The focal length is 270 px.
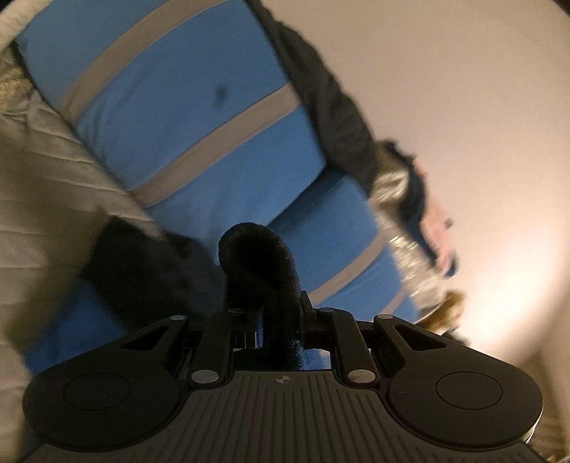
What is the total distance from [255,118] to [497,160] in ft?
2.943

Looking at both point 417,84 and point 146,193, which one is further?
point 417,84

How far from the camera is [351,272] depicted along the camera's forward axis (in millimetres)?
558

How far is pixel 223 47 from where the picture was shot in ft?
0.933

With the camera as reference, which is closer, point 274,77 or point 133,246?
point 133,246

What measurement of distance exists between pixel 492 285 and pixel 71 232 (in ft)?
5.292

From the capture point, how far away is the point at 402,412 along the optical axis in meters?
0.045

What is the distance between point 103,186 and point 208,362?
1.294ft

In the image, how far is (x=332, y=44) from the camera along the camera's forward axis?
0.550 metres

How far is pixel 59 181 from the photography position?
267 millimetres

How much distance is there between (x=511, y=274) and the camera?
1.023 meters

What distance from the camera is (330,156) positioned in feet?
1.505

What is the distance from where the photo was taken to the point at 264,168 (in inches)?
16.09

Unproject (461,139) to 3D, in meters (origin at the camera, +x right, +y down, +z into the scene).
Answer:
(0.581, -0.322, 0.680)

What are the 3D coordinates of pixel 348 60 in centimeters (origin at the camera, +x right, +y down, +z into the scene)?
(17.1, -47.2, 57.4)

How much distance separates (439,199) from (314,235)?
601mm

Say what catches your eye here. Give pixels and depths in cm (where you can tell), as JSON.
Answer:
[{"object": "dark jacket", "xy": [331, 114], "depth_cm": 45.7}, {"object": "fleece garment", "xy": [260, 264]}]

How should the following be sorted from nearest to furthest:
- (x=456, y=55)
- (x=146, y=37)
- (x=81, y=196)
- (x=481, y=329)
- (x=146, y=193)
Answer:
(x=146, y=37) → (x=81, y=196) → (x=146, y=193) → (x=456, y=55) → (x=481, y=329)
